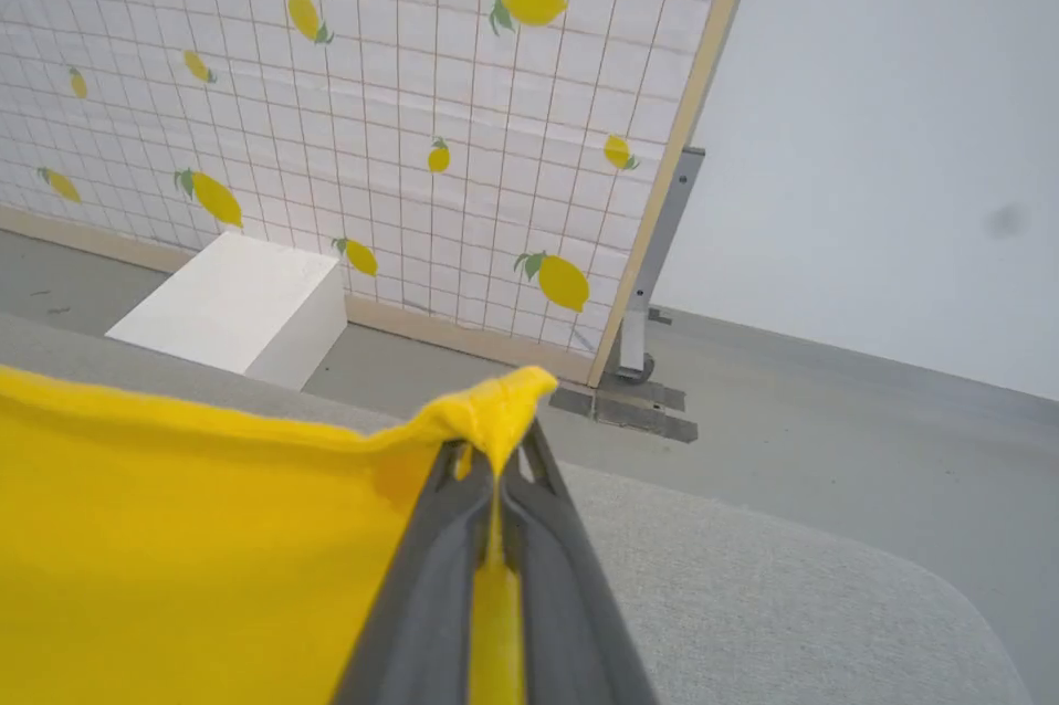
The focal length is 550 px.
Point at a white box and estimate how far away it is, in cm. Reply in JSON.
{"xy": [247, 315], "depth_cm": 80.7}
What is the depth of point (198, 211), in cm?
93.3
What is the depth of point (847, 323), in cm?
94.0
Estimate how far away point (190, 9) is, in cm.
69.5
